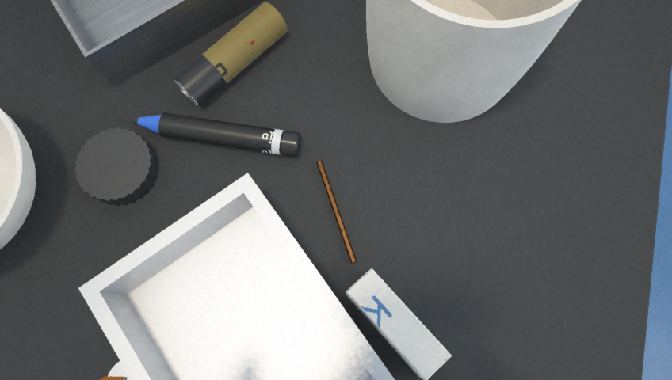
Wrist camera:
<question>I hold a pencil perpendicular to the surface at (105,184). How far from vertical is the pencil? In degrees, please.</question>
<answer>0°</answer>
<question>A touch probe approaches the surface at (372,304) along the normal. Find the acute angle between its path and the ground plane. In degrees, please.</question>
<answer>90°</answer>
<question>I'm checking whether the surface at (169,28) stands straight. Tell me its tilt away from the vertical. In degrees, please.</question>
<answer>0°</answer>
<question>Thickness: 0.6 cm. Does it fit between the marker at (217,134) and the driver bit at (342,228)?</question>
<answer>yes</answer>
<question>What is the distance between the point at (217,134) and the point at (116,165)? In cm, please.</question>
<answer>5.7 cm</answer>
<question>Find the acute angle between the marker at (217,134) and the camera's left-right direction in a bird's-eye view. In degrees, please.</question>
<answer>10°</answer>
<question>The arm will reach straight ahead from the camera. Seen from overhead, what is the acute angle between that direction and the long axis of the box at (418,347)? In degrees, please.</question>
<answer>37°</answer>
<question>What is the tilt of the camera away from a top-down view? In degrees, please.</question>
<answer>15°</answer>
